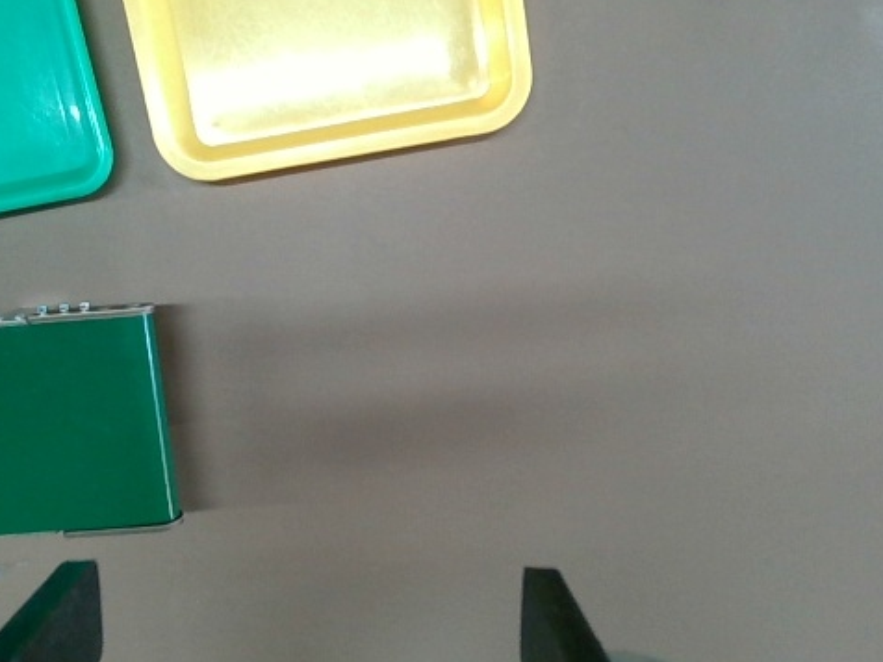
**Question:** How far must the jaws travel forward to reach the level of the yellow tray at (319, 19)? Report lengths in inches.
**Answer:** 14.5

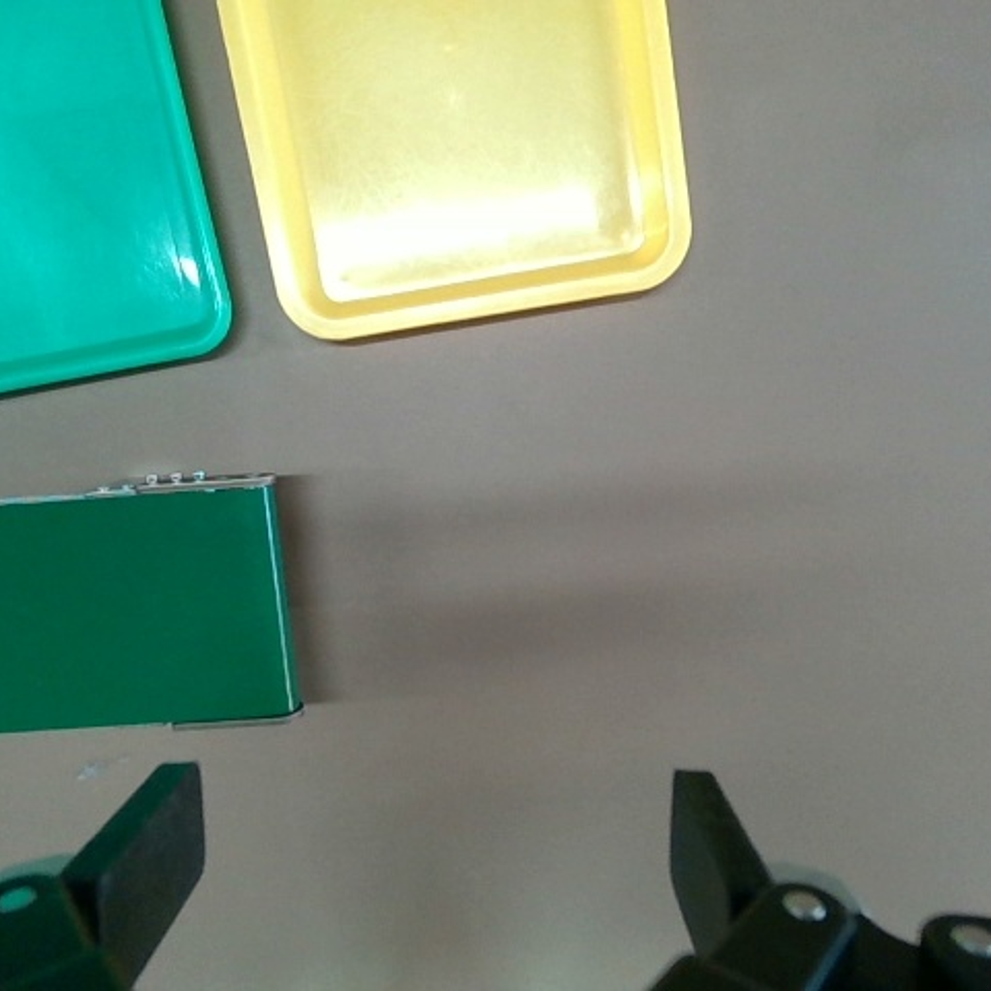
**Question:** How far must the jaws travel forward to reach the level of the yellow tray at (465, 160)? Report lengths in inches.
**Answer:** 14.8

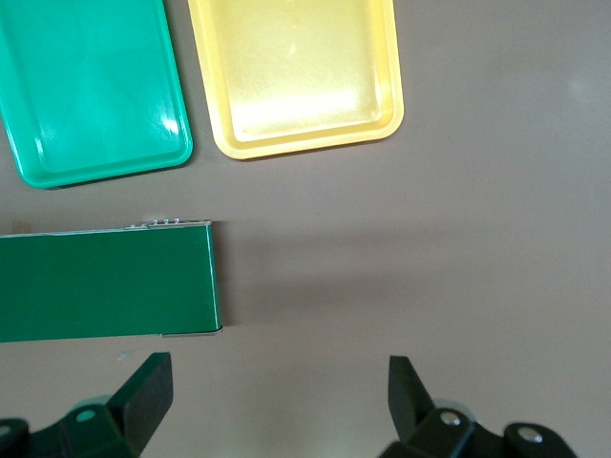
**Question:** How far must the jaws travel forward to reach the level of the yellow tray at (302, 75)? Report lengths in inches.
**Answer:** 15.0

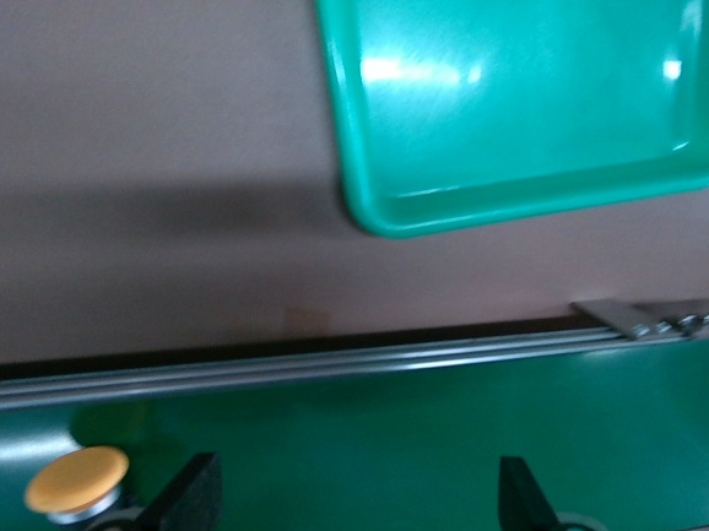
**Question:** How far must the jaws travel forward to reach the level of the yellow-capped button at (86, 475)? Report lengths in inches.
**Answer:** 2.4

